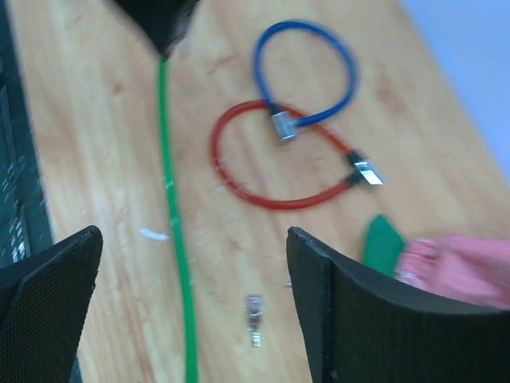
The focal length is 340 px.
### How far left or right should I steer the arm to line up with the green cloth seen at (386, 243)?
Right by 25.1 cm.

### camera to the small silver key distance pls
41.0 cm.

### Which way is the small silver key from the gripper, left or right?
Right.

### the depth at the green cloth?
47.1 cm.

